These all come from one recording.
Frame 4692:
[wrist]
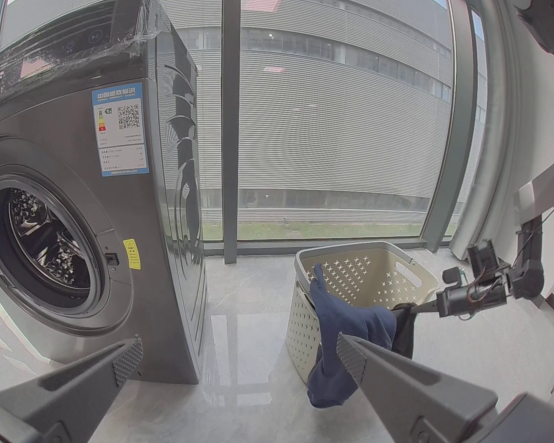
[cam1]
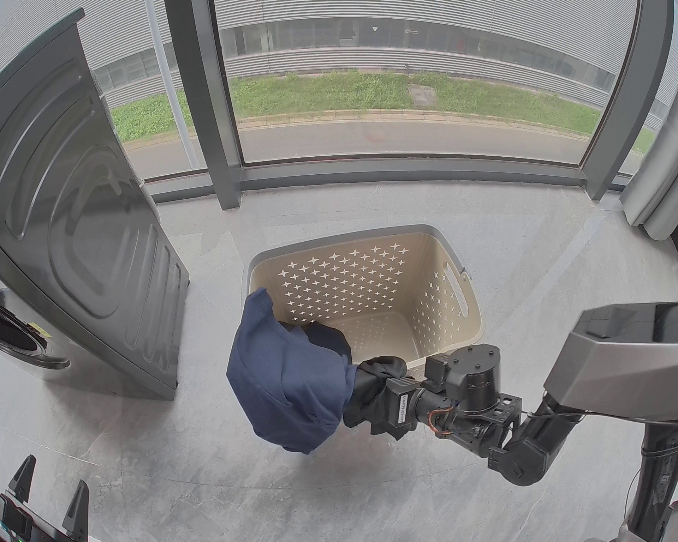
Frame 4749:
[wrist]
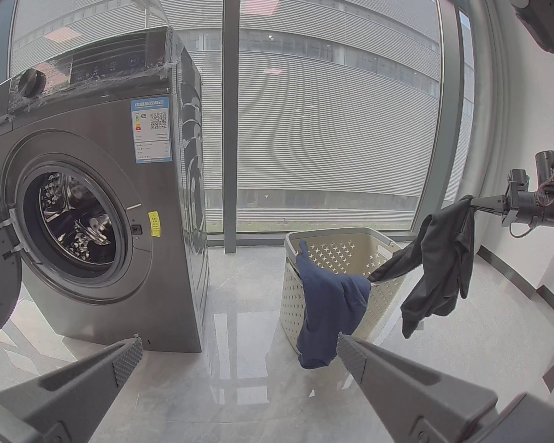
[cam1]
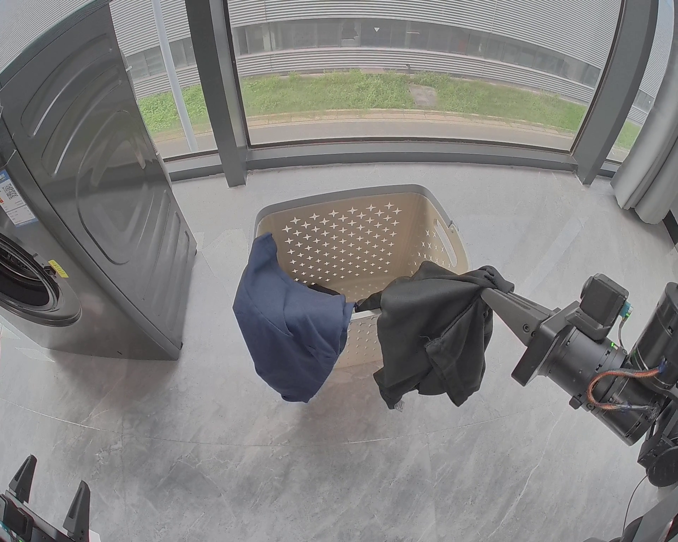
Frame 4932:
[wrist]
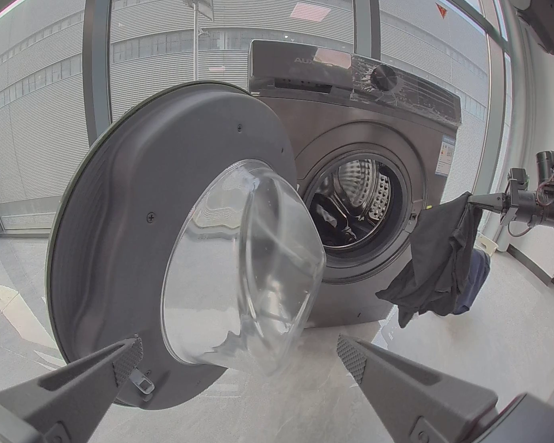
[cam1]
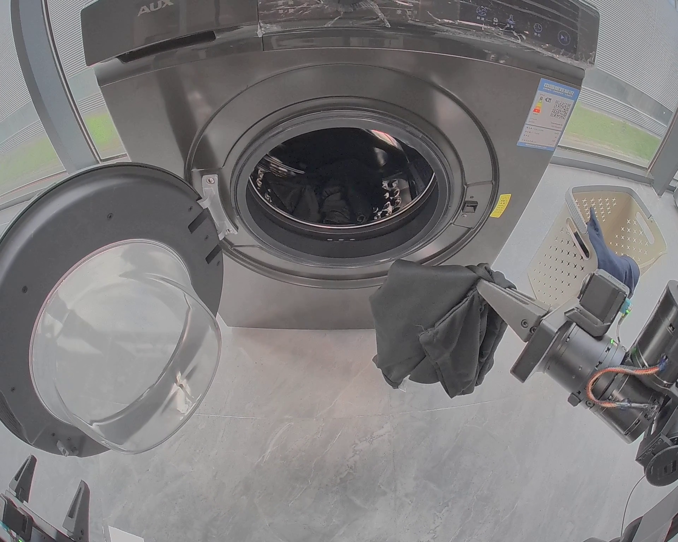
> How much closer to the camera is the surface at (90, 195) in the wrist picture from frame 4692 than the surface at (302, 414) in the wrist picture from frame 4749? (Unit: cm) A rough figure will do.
23cm
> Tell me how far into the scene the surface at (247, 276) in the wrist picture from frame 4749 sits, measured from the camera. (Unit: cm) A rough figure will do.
98cm
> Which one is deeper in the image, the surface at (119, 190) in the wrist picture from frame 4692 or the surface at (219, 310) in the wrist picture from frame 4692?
The surface at (219, 310) in the wrist picture from frame 4692
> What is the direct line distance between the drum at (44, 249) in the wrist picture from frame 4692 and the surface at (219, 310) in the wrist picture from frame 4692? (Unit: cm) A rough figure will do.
67cm
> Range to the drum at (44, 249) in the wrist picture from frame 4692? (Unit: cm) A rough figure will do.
39cm
